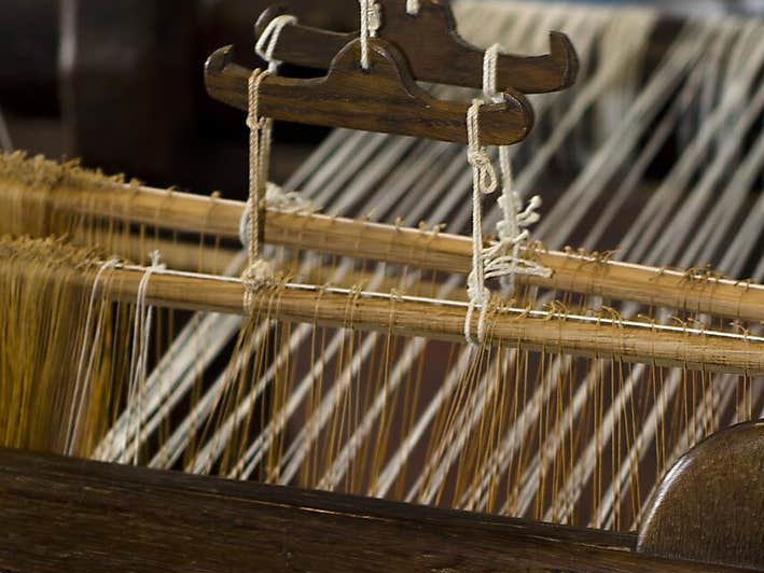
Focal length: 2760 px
Does the gap between the lens and pixel column 46, row 534 exceed 50 cm?

yes

I want to know how far the carved wooden lever at column 366, row 98 is from the camera.

115.3 cm or so.

Find the distance between the hanging white cord at column 476, row 191 and the carved wooden lever at column 366, row 98.

My estimate is 6.3 cm.

How far off is the hanging white cord at column 476, row 191 from whoever took this picture?

Close to 113.9 cm.

